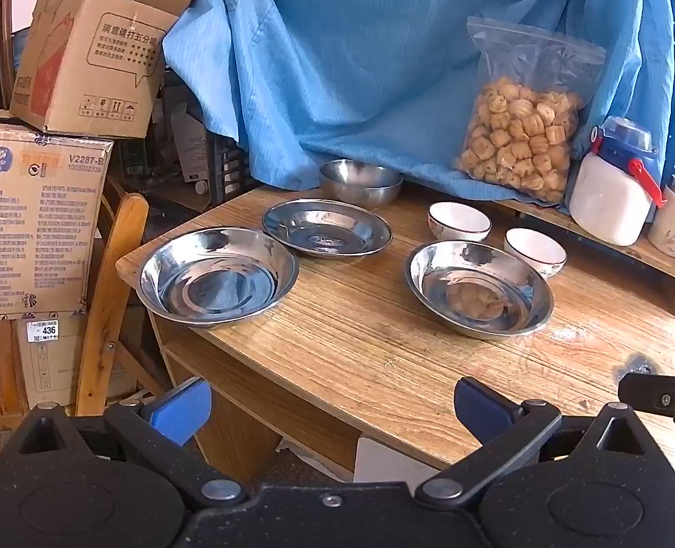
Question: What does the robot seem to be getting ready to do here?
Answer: It seems to be getting ready to handle or arrange the dishes on the table.

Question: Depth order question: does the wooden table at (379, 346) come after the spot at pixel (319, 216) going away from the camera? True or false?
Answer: false

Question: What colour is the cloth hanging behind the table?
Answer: The cloth is blue.

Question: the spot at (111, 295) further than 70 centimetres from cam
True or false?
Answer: false

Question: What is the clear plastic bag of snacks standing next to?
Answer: A white container with a blue lid

